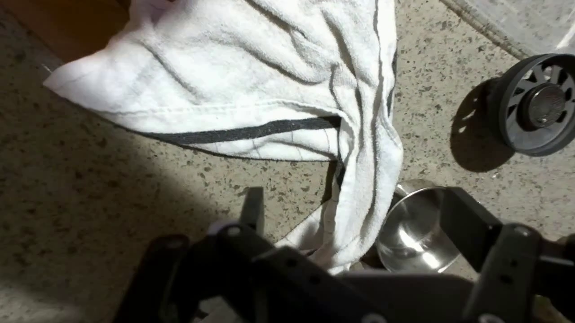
Compute the depth of point (363, 260) in camera coordinates. (Unit: metres) Answer in a sentence.
From the viewpoint of this photo, point (363, 260) is 0.400 m away.
In three-dimensional space, how far apart are point (304, 80) and point (549, 255), in metres? Answer in a sentence.
The Euclidean distance from point (304, 80) to point (549, 255) measures 0.242 m.
Point (3, 255) is how far from the camera, in metres? Answer in a sentence.
In camera coordinates, point (3, 255) has a depth of 0.313 m.
Could you estimate how far point (304, 80) is from the camera, in metres? Answer in a sentence.
The z-distance from the camera to point (304, 80) is 0.314 m.
please estimate depth for point (232, 97)
(Unit: metres) Answer in a sentence.
Measured from the camera, point (232, 97) is 0.296 m away.
Along the viewing direction, how far away is point (88, 255), in metres? Answer in a sentence.
In this image, the depth of point (88, 255) is roughly 0.329 m.
Estimate how far from the lens point (368, 290) is. (Unit: metres) Answer in a sentence.
Seen from the camera, point (368, 290) lies at a depth of 0.088 m.
